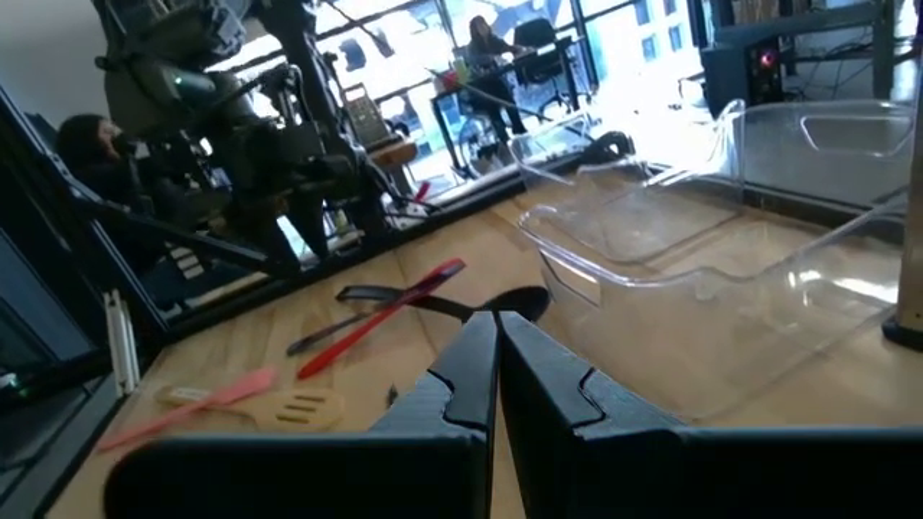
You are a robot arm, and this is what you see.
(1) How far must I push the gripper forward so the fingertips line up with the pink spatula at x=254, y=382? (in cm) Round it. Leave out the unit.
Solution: 31
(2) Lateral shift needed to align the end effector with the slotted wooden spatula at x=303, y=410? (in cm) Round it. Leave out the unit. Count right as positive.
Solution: -15
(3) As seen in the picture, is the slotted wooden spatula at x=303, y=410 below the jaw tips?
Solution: yes
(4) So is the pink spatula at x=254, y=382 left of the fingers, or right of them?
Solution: left
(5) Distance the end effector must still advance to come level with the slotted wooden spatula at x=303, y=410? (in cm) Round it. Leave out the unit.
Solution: 25
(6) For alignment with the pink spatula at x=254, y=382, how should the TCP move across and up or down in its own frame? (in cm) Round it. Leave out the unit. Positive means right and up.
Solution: (-22, -24)
